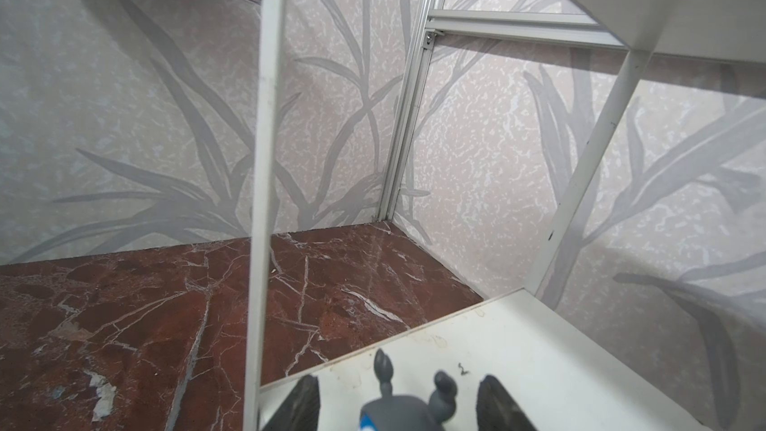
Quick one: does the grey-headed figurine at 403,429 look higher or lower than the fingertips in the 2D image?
lower
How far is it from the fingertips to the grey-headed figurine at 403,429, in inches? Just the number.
0.7
